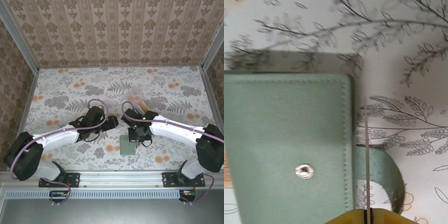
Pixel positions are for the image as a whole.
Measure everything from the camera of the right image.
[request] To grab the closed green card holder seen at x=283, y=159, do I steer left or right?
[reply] Left.
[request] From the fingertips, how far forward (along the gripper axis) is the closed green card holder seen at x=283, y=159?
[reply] 4.7 cm.
